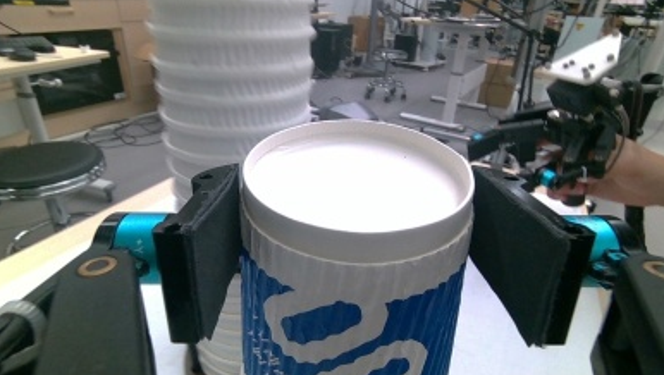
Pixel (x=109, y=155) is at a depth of 2.067 m.
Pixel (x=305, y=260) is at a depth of 0.069 m.
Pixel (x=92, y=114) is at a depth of 2.387 m.
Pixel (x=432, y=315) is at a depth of 0.077 m.
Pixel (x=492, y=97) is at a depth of 3.314 m.
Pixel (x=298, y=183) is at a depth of 0.085 m.
